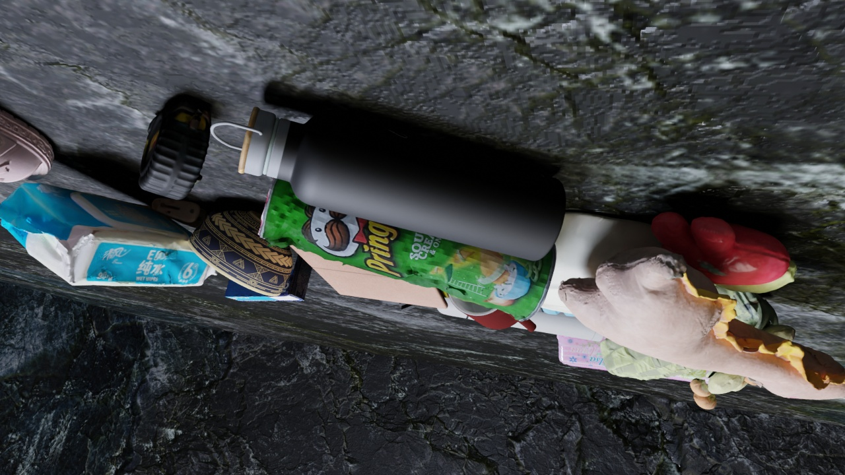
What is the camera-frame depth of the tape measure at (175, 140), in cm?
42.4
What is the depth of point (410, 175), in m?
0.372
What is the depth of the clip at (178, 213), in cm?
66.9
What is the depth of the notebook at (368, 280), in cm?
66.5
